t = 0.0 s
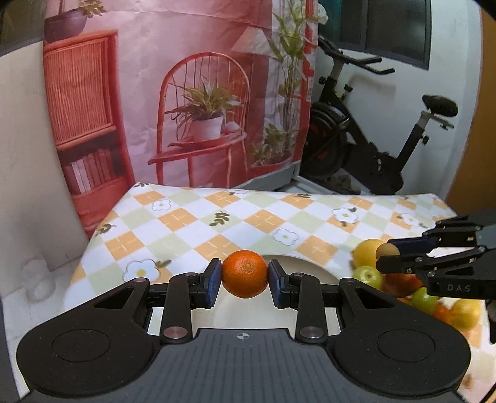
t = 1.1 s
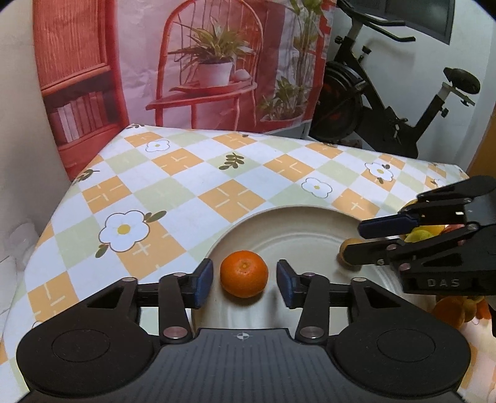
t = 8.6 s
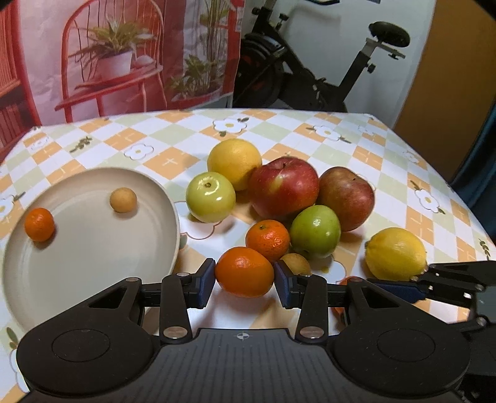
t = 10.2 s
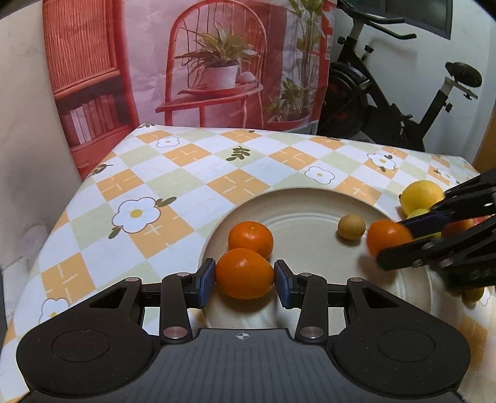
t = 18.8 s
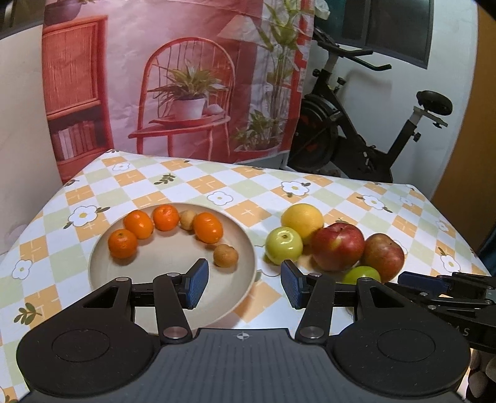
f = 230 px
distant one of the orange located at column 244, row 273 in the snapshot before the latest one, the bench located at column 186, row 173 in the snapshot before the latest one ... The bench
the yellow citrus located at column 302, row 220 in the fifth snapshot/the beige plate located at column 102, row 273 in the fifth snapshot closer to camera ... The beige plate
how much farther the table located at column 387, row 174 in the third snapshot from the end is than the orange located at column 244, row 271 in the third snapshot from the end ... 18.8 centimeters
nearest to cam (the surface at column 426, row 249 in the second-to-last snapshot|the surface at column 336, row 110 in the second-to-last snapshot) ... The surface at column 426, row 249 in the second-to-last snapshot
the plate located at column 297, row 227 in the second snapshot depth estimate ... 21.8 centimeters
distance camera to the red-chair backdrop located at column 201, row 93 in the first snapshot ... 72.3 centimeters
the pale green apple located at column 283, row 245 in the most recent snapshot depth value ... 26.8 centimeters
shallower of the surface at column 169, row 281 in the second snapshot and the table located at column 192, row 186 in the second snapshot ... The surface at column 169, row 281 in the second snapshot
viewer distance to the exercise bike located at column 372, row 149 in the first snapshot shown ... 100.2 centimeters
